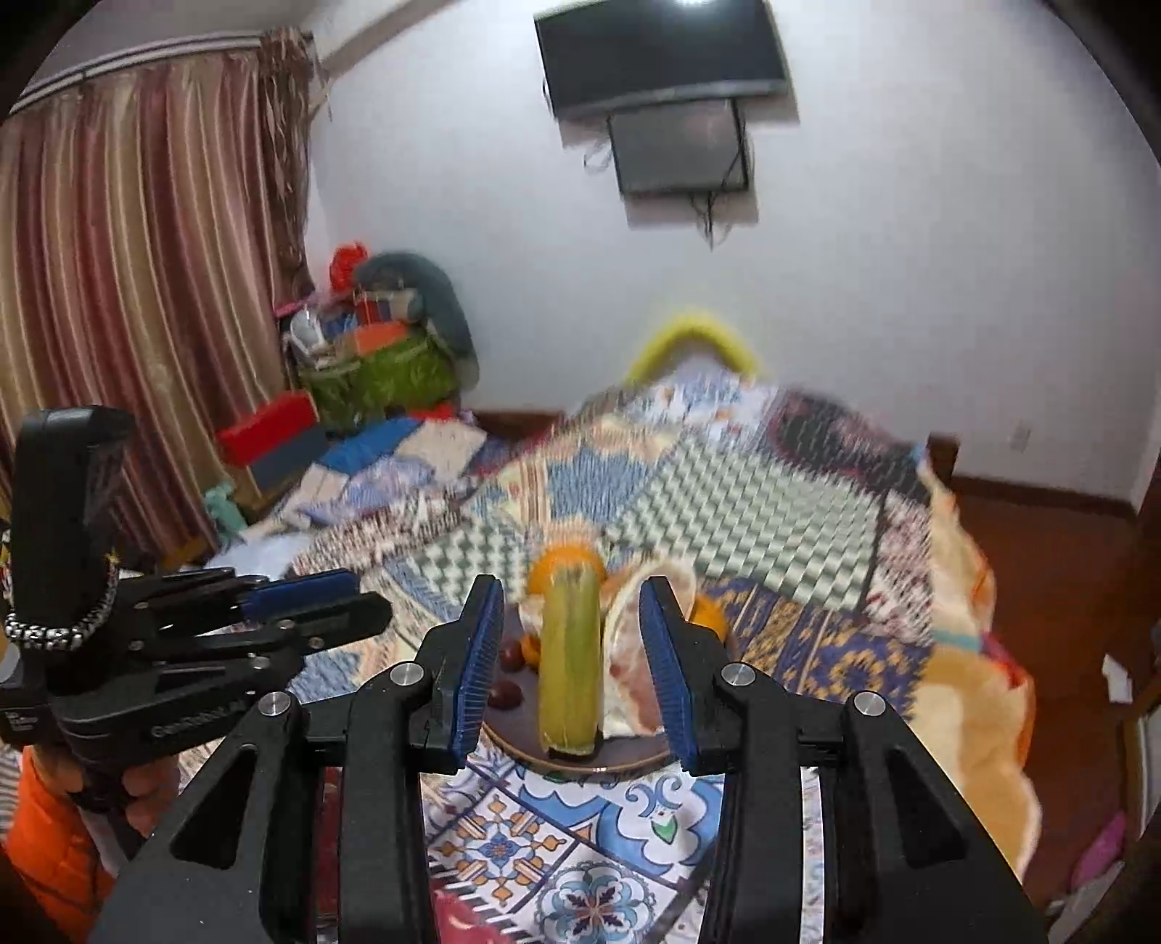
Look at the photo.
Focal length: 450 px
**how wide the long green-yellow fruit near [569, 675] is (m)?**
About 0.035 metres

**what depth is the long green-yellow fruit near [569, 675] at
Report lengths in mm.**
About 239 millimetres

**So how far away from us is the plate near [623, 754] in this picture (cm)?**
About 23.0 centimetres

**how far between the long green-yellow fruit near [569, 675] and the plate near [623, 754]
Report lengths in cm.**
About 6.1 centimetres

